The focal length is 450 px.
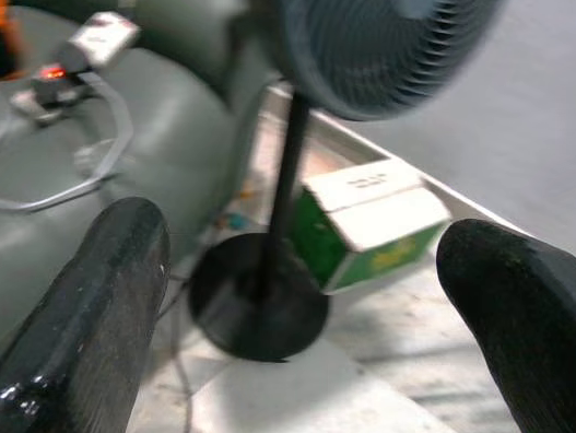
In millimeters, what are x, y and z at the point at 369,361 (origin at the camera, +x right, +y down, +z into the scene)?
(166, 295, 912)

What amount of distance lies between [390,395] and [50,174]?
72.4 cm

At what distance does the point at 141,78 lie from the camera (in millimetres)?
629

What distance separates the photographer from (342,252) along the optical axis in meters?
0.867

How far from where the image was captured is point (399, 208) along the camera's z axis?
3.093 feet

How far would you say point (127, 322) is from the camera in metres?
0.073

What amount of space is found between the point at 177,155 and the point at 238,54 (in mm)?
173

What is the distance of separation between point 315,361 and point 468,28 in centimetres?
67.4

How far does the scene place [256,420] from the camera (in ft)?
2.641

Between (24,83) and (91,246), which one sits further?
(24,83)

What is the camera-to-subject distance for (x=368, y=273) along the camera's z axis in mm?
970

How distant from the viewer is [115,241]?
78 millimetres

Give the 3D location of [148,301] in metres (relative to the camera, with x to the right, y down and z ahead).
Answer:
(-0.027, 0.017, 0.087)

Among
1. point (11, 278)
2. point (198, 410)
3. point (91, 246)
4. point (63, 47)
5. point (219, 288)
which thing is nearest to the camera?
point (91, 246)

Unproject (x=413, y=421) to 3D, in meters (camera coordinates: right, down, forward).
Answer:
(0.240, 0.392, 0.858)

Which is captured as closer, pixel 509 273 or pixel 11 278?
pixel 509 273

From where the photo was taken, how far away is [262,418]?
809 millimetres

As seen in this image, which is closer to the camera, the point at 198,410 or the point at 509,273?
the point at 509,273

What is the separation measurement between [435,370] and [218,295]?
475mm

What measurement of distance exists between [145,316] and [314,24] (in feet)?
0.989

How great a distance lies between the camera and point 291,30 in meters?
0.326

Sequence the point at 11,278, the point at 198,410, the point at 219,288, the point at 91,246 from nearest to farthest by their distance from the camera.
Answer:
the point at 91,246 → the point at 11,278 → the point at 198,410 → the point at 219,288

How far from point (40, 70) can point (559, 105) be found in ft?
3.091
